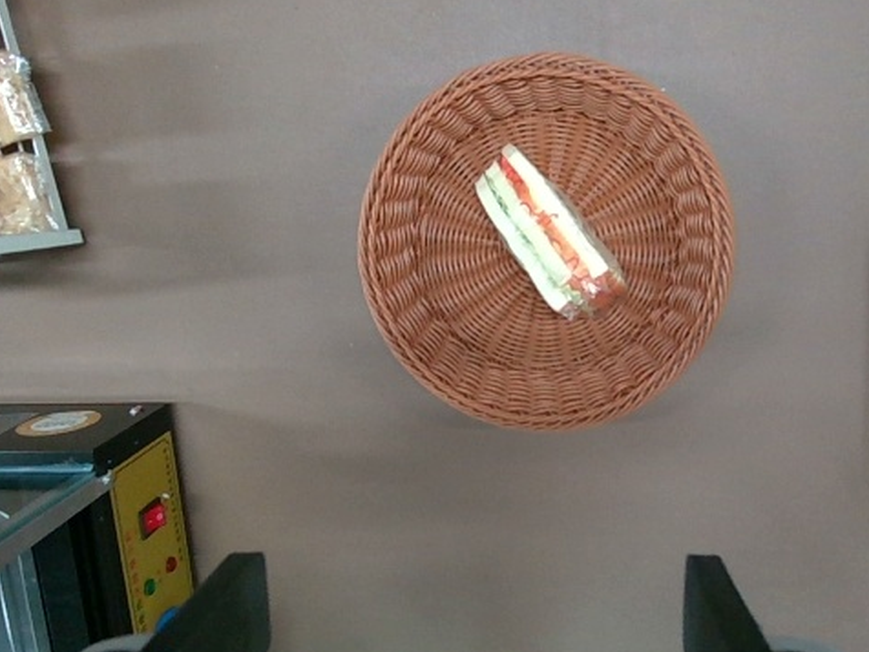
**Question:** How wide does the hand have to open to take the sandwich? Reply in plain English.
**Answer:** About 5.3 cm across.

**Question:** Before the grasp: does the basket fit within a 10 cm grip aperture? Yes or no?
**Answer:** No.

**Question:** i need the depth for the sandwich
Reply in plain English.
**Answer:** Around 50.5 cm.

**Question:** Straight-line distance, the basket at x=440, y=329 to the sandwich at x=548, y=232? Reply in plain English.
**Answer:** Roughly 15.3 cm in a straight line.

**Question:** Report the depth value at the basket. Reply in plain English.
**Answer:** Approximately 60.8 cm.

